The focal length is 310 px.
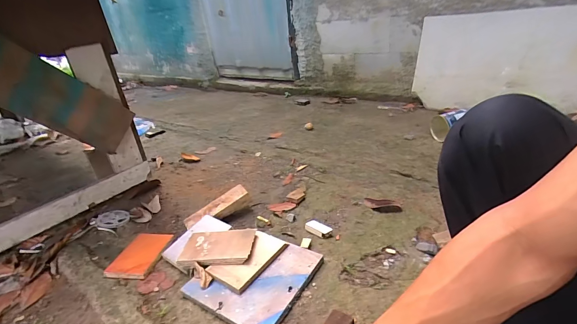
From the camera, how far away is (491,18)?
4.986 feet

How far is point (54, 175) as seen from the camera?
4.676 ft

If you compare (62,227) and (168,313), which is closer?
(168,313)

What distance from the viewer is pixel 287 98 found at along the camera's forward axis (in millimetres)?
2147

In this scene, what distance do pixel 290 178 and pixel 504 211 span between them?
0.92 m

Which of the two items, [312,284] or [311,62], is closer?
[312,284]

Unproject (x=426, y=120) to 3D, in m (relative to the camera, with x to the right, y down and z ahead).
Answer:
(0.682, -0.205, 1.513)

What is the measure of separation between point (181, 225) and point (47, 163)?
1.07 m

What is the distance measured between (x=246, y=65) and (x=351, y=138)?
1385 millimetres

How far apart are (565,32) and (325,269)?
1.54 m

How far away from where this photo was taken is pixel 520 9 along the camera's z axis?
1465mm

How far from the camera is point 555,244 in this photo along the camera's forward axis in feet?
0.80

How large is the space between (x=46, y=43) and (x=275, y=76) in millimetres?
1582

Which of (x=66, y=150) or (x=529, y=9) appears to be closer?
(x=529, y=9)

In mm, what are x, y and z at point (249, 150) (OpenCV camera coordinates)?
(-185, -53, 1460)

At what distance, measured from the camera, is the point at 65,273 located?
2.738 feet

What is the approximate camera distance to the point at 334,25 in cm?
208.4

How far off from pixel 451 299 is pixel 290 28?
2237mm

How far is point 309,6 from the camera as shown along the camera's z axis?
7.105ft

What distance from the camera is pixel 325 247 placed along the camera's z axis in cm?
82.3

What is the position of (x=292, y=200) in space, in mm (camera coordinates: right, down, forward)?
(12, 127, 1009)

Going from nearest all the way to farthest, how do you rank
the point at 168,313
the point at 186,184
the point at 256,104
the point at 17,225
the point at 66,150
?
the point at 168,313, the point at 17,225, the point at 186,184, the point at 66,150, the point at 256,104

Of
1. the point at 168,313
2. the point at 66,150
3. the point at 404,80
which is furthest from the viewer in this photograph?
the point at 404,80
